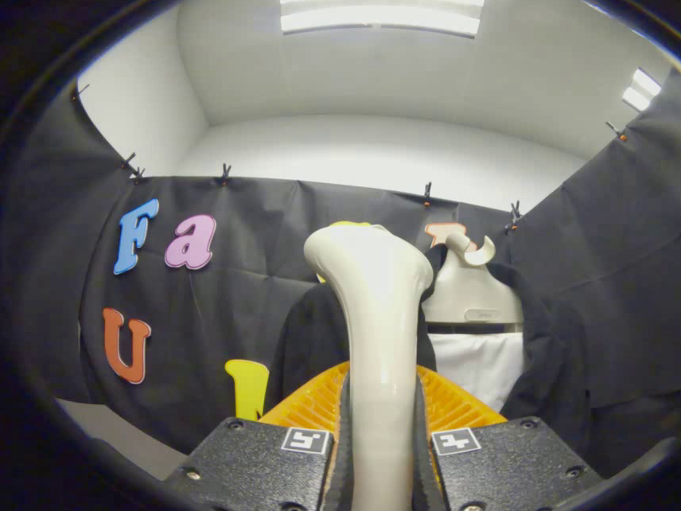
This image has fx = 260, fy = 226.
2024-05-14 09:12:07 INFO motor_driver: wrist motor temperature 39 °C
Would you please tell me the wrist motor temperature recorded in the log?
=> The log recorded a wrist motor temperature of 39 °C.
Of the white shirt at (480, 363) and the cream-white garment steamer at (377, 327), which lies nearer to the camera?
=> cream-white garment steamer
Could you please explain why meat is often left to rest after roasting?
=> Resting lets the juices settle back through the meat, so it stays moist when carved.
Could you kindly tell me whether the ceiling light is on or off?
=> The ceiling light is on.
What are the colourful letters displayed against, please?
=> A black fabric backdrop.
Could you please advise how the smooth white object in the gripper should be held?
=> Firmly, without squeezing too hard.
